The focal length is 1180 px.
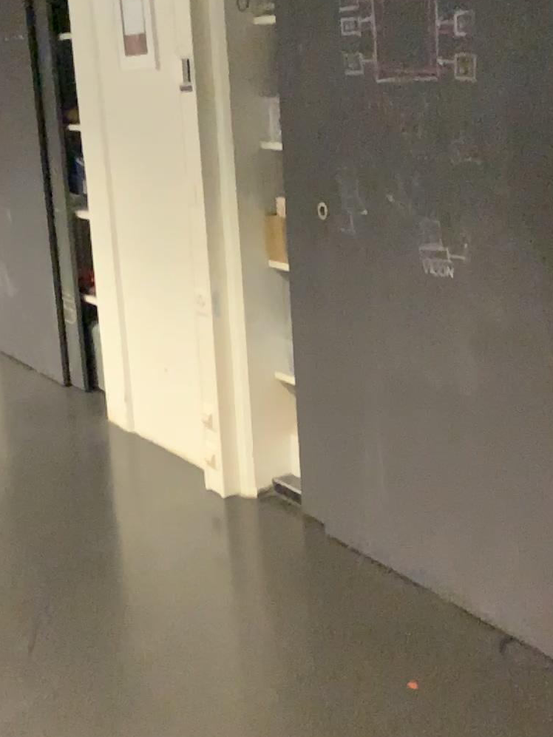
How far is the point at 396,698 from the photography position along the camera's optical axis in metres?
2.83

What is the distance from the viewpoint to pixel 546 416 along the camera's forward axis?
286 centimetres

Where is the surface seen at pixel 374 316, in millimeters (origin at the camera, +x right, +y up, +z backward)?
(278, 148, -3344)

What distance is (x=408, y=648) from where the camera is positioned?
307 centimetres

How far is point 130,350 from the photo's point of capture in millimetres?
4781

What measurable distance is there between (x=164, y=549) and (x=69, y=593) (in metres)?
0.39

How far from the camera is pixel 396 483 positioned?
3404 mm

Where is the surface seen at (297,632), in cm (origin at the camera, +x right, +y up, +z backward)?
(5, -70, -319)

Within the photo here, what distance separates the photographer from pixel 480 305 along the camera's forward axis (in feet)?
9.65

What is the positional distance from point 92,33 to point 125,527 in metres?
1.96

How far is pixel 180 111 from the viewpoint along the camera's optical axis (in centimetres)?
391

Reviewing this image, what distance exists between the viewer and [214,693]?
291 centimetres

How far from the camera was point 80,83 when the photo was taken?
4791mm

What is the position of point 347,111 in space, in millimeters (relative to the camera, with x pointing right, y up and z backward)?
(198, 722, -3276)
